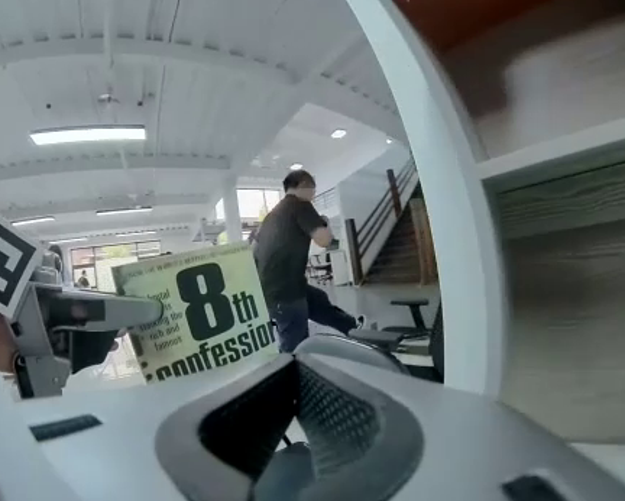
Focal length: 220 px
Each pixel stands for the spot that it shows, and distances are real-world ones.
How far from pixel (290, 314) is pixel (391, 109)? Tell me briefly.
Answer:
~2.86 m
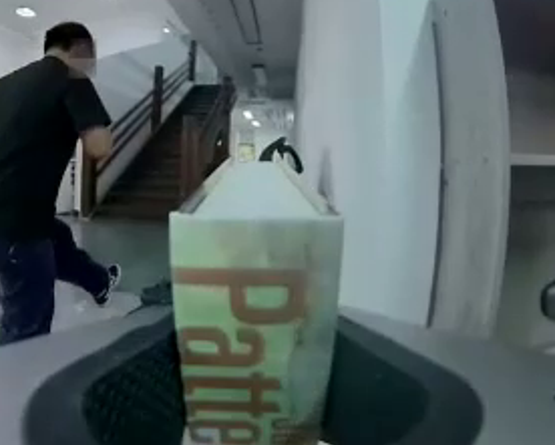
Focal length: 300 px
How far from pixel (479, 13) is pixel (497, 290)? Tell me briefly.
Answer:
~0.31 m
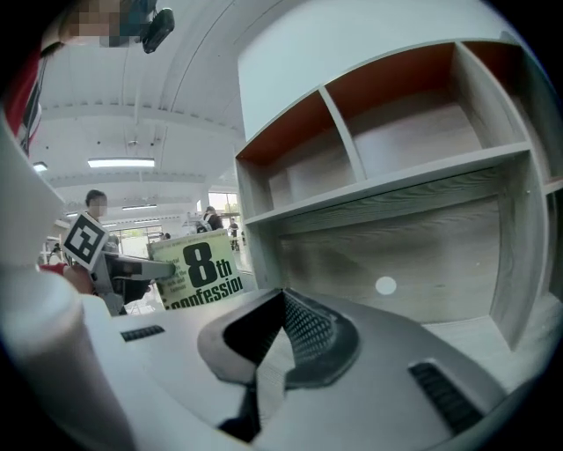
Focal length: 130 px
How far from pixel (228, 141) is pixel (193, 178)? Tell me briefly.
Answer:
~1.59 m
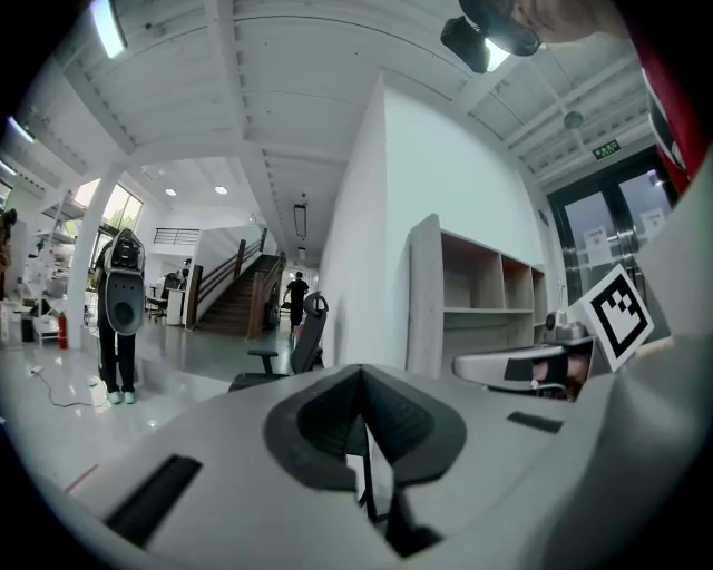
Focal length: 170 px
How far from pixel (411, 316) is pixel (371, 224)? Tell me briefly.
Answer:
~0.40 m
